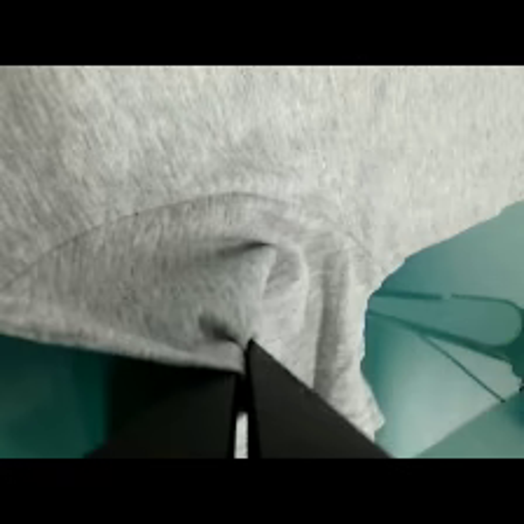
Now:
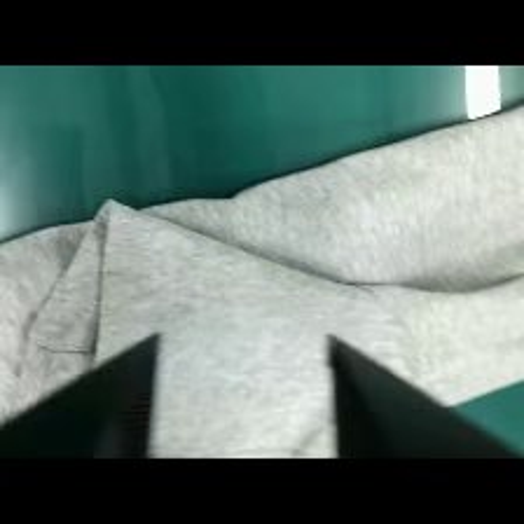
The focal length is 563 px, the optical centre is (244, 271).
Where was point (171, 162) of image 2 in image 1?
out of view
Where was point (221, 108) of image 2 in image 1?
out of view
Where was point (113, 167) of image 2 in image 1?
out of view
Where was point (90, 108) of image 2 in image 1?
out of view
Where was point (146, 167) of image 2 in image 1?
out of view
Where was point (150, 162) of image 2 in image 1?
out of view
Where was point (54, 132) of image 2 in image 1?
out of view
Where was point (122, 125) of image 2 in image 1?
out of view
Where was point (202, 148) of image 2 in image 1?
out of view
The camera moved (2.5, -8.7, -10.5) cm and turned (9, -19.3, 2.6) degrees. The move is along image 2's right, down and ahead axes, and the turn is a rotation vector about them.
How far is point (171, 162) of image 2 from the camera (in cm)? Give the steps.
Match in image 1: out of view, so can't triangulate
Estimated depth ≈ 28.9 cm
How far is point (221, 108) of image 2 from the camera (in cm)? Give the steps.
Match in image 1: out of view, so can't triangulate
Estimated depth ≈ 29.3 cm
